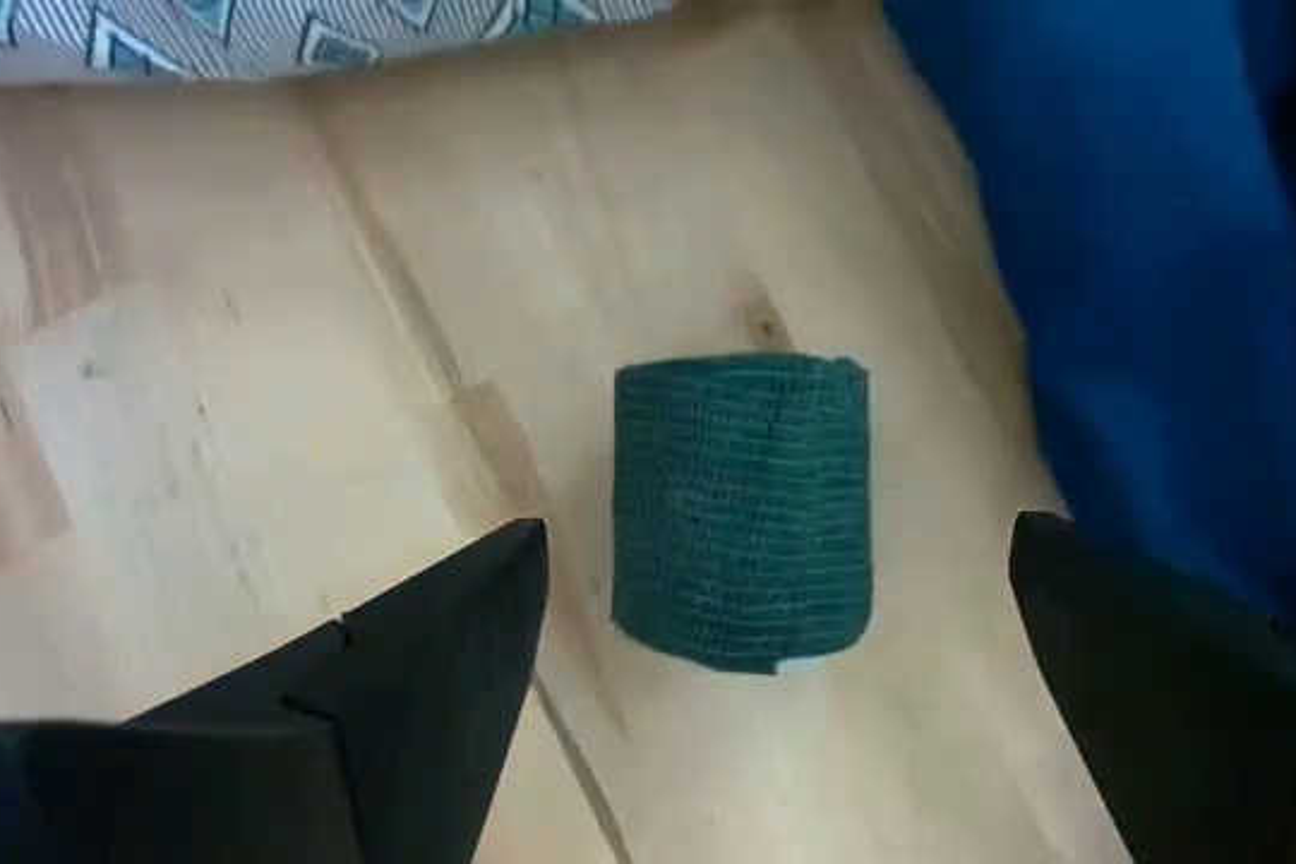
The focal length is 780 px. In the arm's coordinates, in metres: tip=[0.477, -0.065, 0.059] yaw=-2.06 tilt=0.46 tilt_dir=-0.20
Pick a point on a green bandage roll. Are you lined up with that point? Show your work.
Green bandage roll: at (742, 550)
Going straight down, the gripper lands at: (807, 550)
Offset right in the picture ≈ -0.009 m
Offset up in the picture ≈ 0.001 m
Picture right, in the arm's axes = (cos(yaw), sin(yaw)) = (cos(-2.06), sin(-2.06)) = (-0.470, -0.883)
Picture up, in the arm's axes = (-sin(yaw), cos(yaw)) = (0.883, -0.470)
Move = offset right × picture right + offset up × picture up = -0.009 × (-0.470, -0.883) + 0.001 × (0.883, -0.470) = (0.005, 0.007) m
Target = tip + move = (0.477, -0.065) + (0.005, 0.007) = (0.482, -0.058) m
Length of the move = √(0.005² + 0.007²) = 0.009 m
Lined up (within 0.02 m)? 0.009 < 0.02, so yes
